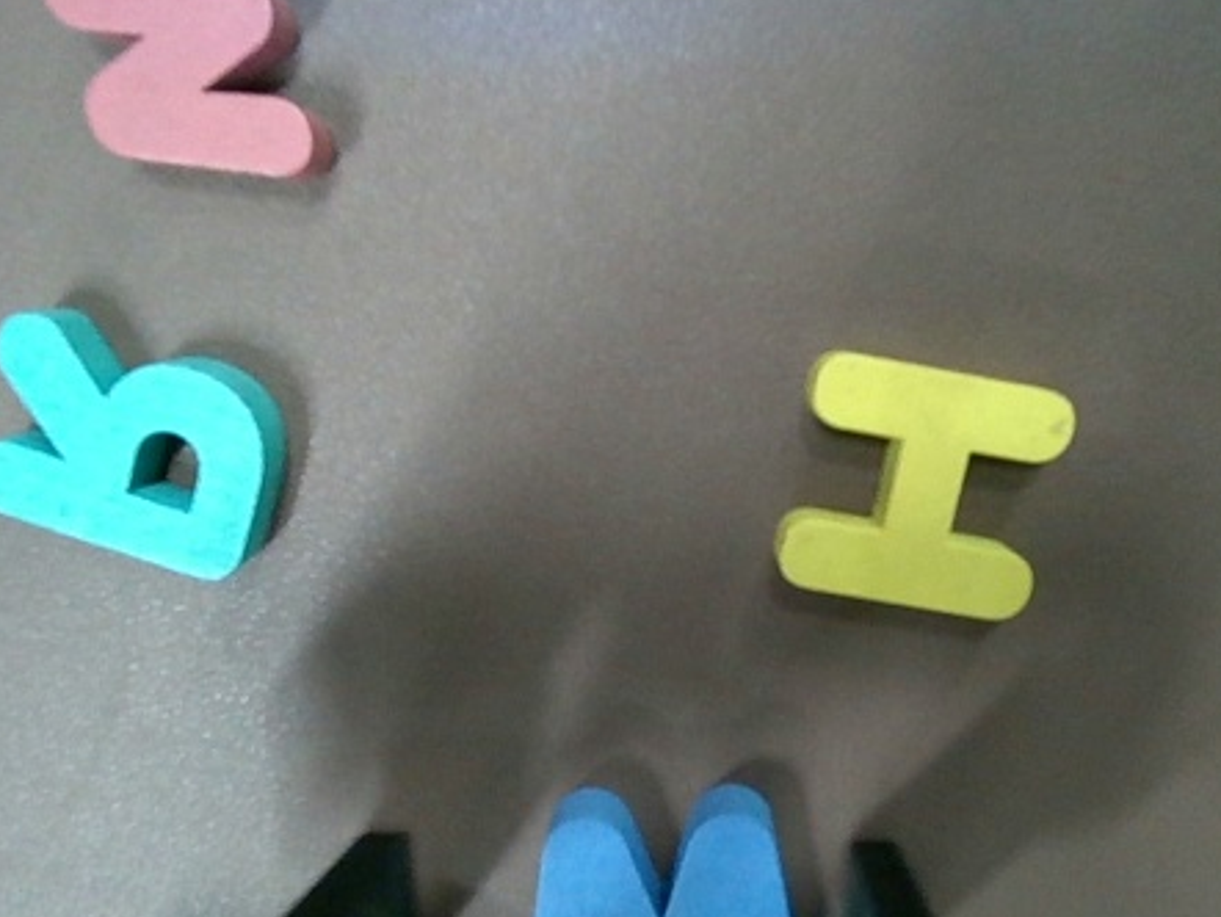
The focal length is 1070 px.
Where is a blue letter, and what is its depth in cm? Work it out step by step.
Position in the image: (595, 874)
Endpoints: (536, 907), (784, 898)
Apparent size = sqrt((784 - 536)^2 + (907 - 898)^2) = 248 px
Real size ≈ 3.4 cm
Depth = focal length * real size / apparent size = 1070 * 3.4 / 248 = 14.7 cm
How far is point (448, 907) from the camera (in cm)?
15.1
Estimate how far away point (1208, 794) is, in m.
0.147
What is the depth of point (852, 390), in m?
0.126
